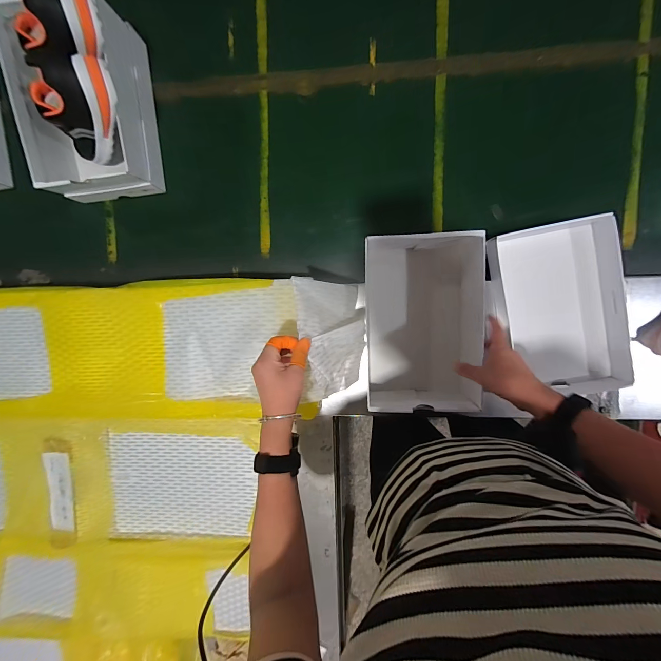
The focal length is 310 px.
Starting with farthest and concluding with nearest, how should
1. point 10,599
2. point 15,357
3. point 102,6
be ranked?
point 10,599, point 15,357, point 102,6

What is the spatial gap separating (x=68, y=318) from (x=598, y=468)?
0.888 metres

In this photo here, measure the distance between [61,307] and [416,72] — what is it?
0.839m

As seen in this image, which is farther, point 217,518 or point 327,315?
point 217,518

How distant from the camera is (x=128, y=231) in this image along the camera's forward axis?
2.205 feet

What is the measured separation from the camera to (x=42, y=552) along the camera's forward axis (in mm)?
785

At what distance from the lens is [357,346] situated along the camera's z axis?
0.531 m

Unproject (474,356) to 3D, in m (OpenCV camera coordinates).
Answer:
(0.276, 0.051, 0.594)

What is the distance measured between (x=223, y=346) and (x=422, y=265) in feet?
1.340

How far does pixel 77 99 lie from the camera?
506mm

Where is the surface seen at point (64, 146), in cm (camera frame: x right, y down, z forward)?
(-54.7, -37.9, 63.8)

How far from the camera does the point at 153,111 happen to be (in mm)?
641

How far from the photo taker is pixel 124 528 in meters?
0.696

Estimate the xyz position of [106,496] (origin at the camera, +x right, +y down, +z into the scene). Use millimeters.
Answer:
(-498, 368, 689)

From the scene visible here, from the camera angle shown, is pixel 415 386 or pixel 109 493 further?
pixel 109 493

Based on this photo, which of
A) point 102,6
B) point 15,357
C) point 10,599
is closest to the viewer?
point 102,6

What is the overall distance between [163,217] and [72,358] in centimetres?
35.5

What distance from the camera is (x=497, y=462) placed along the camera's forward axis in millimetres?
385

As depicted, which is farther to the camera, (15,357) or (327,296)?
(15,357)

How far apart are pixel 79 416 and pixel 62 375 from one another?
0.094m

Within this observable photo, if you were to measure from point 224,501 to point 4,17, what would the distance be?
97.3 cm

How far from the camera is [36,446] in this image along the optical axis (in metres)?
0.688

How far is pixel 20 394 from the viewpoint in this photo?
0.675 metres
